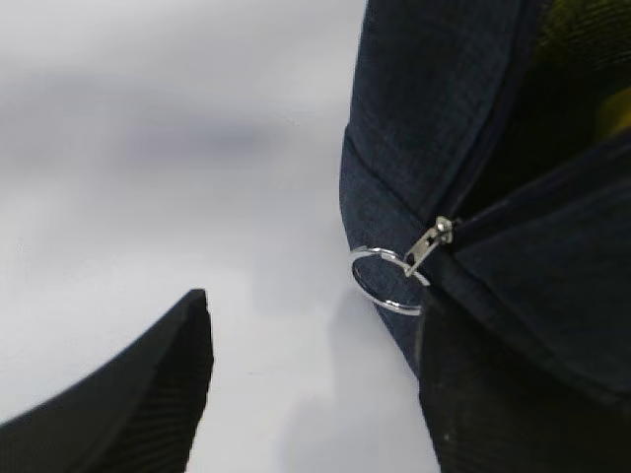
delta depth point (47,355) vs point (358,147)? Reply in plain English.
It's 50mm deeper.

delta depth point (326,17) vs point (189,264)? Reply in plain English.
It's 78mm deeper.

delta depth point (134,23) vs point (68,166)? Reply in plain English.
It's 46mm deeper.

Estimate the distance from the camera to point (182,451). Reply in plain English.
It's 96mm away.

What distance separates point (68,166) from point (358,147)? Reply in plain English.
About 163mm.

Determine the distance from point (189,264) to point (47,355). Reply in plain English.
Estimated: 66mm.

